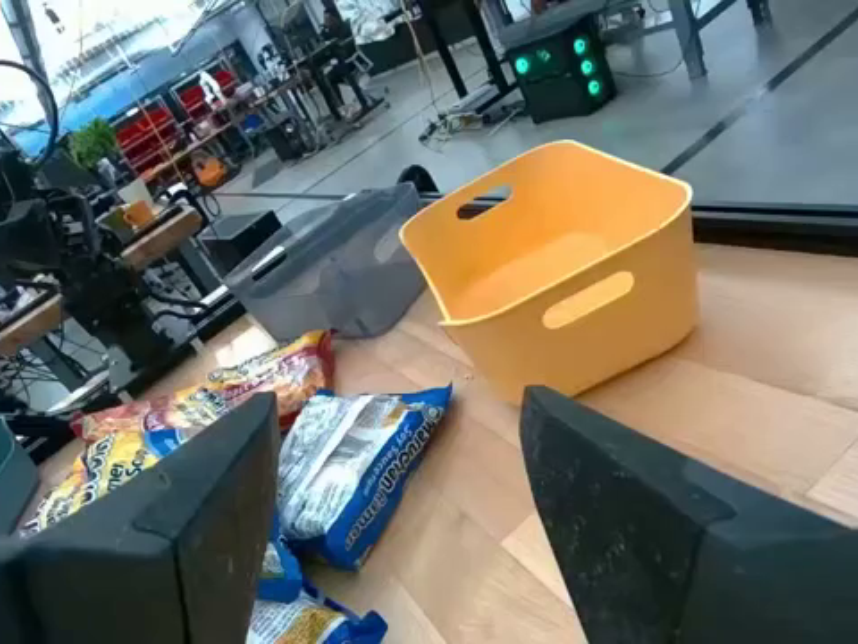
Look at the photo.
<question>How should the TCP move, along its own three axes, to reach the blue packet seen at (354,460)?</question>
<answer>left: 0.005 meters; down: 0.129 meters; forward: 0.176 meters</answer>
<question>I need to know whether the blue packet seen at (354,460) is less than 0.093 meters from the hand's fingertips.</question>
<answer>nope</answer>
